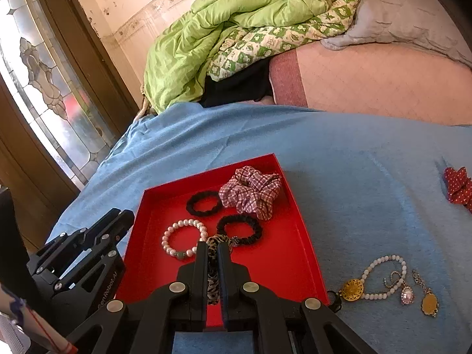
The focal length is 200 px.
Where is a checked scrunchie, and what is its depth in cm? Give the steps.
Position in the image: (250, 191)
Endpoints: (225, 183), (276, 198)
Apparent size = √((276 − 225)² + (198 − 183)²) = 53 px
True size ≈ 7.7 cm
Depth = focal length × true size / apparent size = 200 × 7.7 / 53 = 29.1 cm
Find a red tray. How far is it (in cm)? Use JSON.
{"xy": [297, 231], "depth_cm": 22.9}
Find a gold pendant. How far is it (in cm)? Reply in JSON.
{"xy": [352, 290], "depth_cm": 14.8}
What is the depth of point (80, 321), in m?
0.079
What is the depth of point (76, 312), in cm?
8.5
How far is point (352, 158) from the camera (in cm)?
27.4
